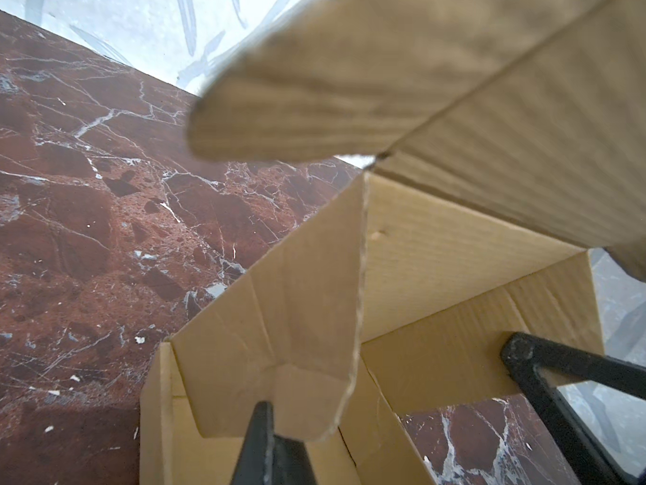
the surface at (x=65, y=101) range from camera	12.0 inches
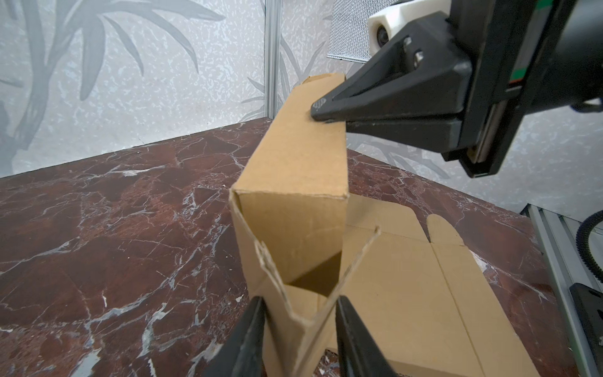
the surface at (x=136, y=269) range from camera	9.1 inches
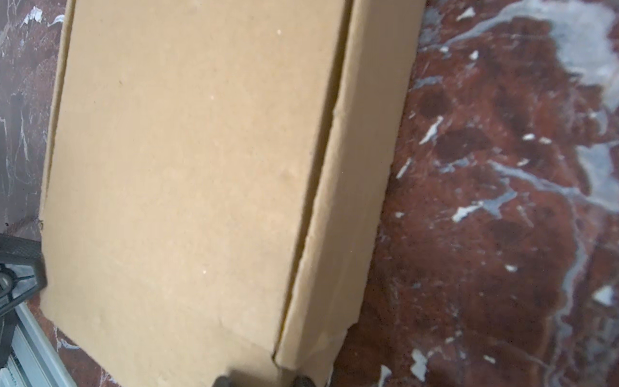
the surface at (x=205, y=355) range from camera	3.7 inches
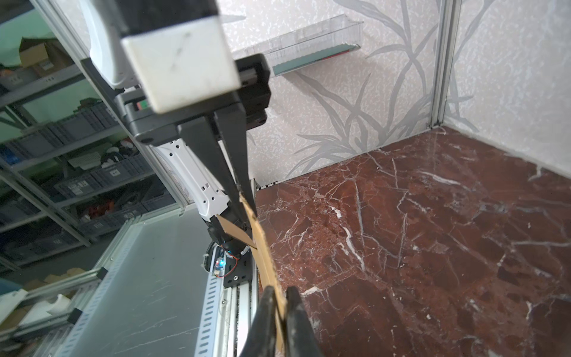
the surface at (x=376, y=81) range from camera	26.7 inches
